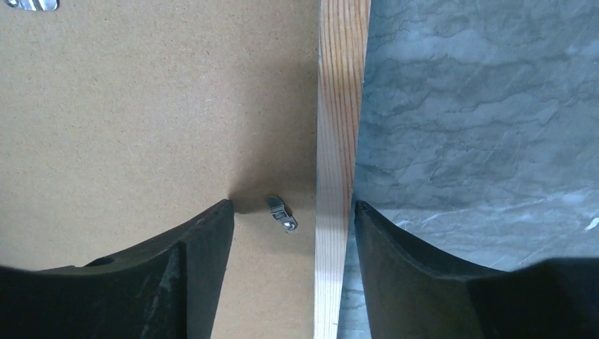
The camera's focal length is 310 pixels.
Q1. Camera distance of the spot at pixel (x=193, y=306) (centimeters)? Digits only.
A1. 9.8

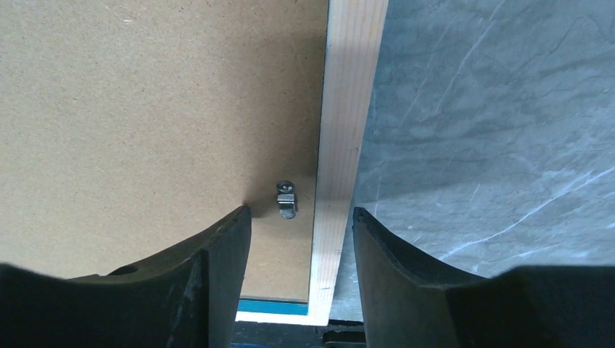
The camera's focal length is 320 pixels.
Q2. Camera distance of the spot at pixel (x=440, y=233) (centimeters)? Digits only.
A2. 17.4

